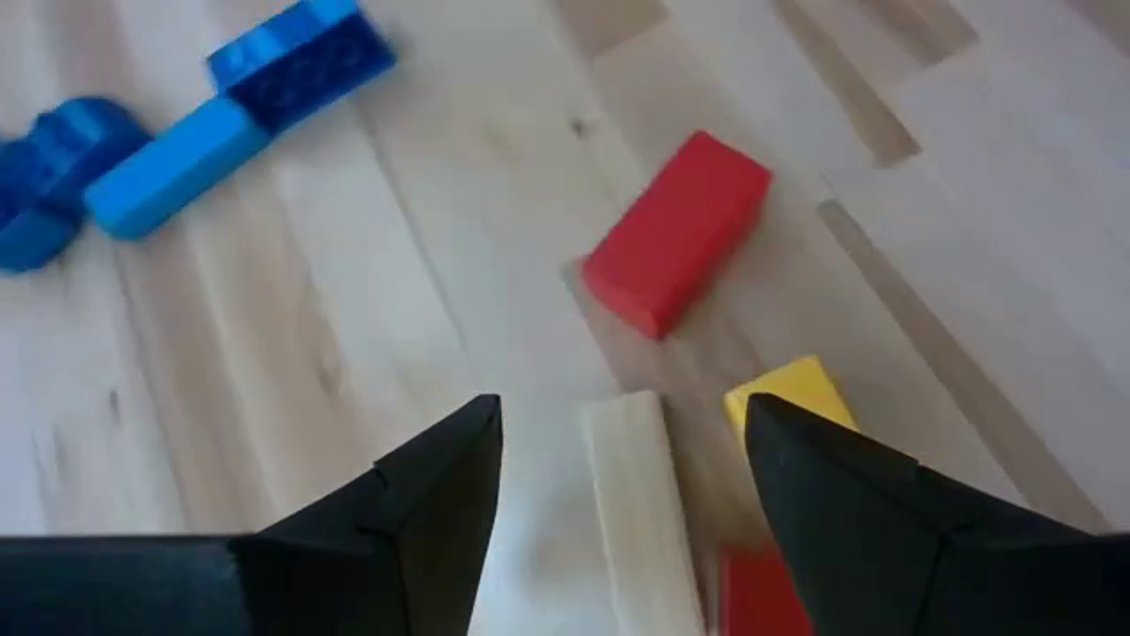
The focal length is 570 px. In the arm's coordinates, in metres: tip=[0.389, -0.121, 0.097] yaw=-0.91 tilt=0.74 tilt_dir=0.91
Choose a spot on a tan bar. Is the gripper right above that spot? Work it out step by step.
Tan bar: at (631, 514)
Spot straight below the gripper: (657, 472)
Gap right in the picture ~ -0.010 m
Gap up in the picture ~ -0.013 m
Picture right, in the arm's axes = (cos(yaw), sin(yaw)) = (cos(-0.91), sin(-0.91)) = (0.614, -0.790)
Picture up, in the arm's axes = (-sin(yaw), cos(yaw)) = (0.790, 0.614)
Move = gap right * picture right + gap up * picture up = -0.010 * (0.614, -0.790) + (-0.013) * (0.790, 0.614) = (-0.016, 0.000) m
New position = tip + move = (0.389, -0.121) + (-0.016, 0.000) = (0.373, -0.121) m
Length of the move = sqrt((-0.016)**2 + 0.000**2) = 0.016 m
Lined up (within 0.02 m)? 0.016 < 0.02, so yes
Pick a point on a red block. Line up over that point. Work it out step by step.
Red block: at (680, 232)
Spot straight below the gripper: (657, 472)
Gap right in the picture ~ 0.012 m
Gap up in the picture ~ 0.068 m
Picture right, in the arm's axes = (cos(yaw), sin(yaw)) = (cos(-0.91), sin(-0.91)) = (0.614, -0.790)
Picture up, in the arm's axes = (-sin(yaw), cos(yaw)) = (0.790, 0.614)
Move = gap right * picture right + gap up * picture up = 0.012 * (0.614, -0.790) + 0.068 * (0.790, 0.614) = (0.061, 0.032) m
New position = tip + move = (0.389, -0.121) + (0.061, 0.032) = (0.450, -0.089) m
Length of the move = sqrt(0.061**2 + 0.032**2) = 0.069 m
Lined up already (within 0.02 m)? 0.069 >= 0.02, so no
